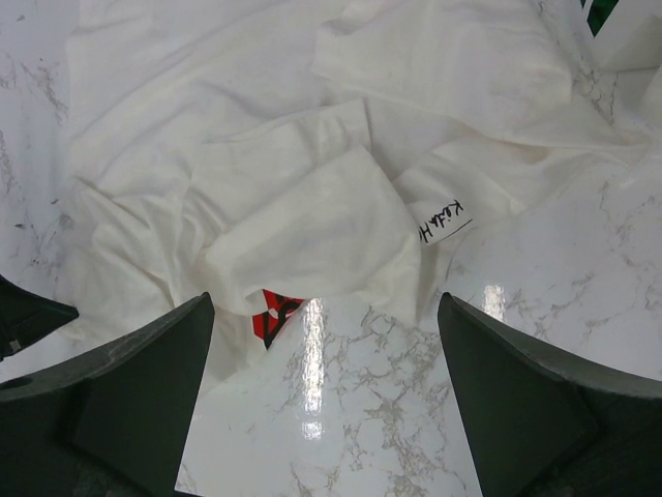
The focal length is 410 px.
How far does the camera sit from the surface at (306, 477)? -> approx. 0.379 meters
What's the distance from my viewpoint to the surface at (276, 404)? -> approx. 0.387 meters
I'm trying to tell which is farther from the camera, the surface at (235, 106) or the surface at (55, 289). -> the surface at (55, 289)
How far is the surface at (55, 289) from the surface at (382, 295)? -> approx. 0.390 meters
